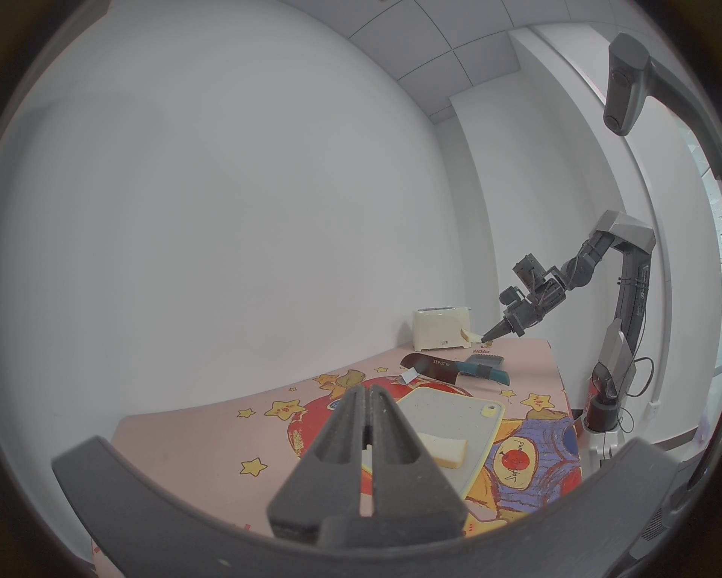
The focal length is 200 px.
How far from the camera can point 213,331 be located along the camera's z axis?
0.366m

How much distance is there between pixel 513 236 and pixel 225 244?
1802mm

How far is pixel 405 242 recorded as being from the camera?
3.130 feet

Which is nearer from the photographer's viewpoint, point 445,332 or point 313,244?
point 313,244

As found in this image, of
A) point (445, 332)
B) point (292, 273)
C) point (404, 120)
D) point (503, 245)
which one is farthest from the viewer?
point (503, 245)

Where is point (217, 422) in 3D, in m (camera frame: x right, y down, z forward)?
(-0.274, 0.255, 0.272)

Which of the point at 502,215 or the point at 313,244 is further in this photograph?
the point at 502,215

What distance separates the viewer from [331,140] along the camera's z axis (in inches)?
26.24

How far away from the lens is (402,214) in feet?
3.149

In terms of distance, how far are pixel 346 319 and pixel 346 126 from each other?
0.850 m

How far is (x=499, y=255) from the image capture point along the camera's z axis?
1.374 metres

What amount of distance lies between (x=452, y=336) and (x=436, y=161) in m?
1.607

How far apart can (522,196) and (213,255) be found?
1.960m

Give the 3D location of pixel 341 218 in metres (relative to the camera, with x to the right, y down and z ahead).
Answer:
(-0.072, -0.250, 0.673)

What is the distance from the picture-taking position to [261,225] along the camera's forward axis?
47.0 centimetres

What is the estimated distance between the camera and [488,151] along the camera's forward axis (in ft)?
4.408

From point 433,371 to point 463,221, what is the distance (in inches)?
61.61

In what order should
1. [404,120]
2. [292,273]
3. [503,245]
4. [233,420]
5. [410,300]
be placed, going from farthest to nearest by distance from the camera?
[503,245] > [404,120] > [410,300] > [292,273] > [233,420]

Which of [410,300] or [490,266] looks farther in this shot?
[490,266]

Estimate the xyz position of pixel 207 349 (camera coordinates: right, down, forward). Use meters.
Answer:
(-0.341, 0.134, 0.352)

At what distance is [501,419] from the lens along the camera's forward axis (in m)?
0.249

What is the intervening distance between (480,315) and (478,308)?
0.059 m

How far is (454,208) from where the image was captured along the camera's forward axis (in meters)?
1.629
